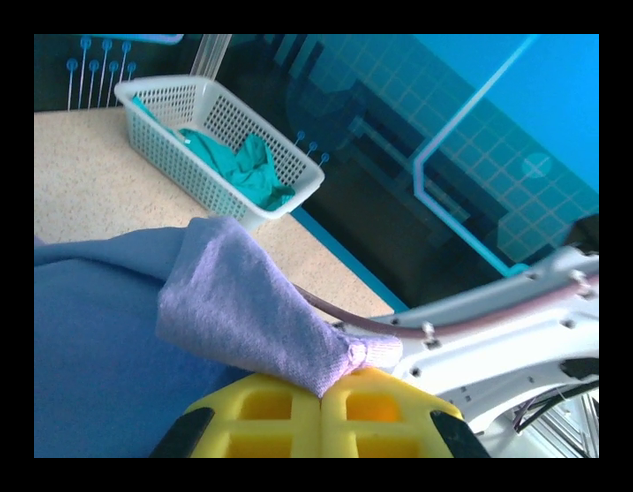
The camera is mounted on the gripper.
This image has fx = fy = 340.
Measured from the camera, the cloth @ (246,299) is 8.7cm away.
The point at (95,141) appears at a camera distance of 59.4cm.
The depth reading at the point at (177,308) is 8.6cm.
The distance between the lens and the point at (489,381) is 34.8cm.
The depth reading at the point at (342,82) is 66.6cm.
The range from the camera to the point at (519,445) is 67.3cm.
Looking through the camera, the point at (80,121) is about 60.5cm away.
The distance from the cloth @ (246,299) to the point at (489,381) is 34.9cm.
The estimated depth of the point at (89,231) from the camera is 48.1cm.
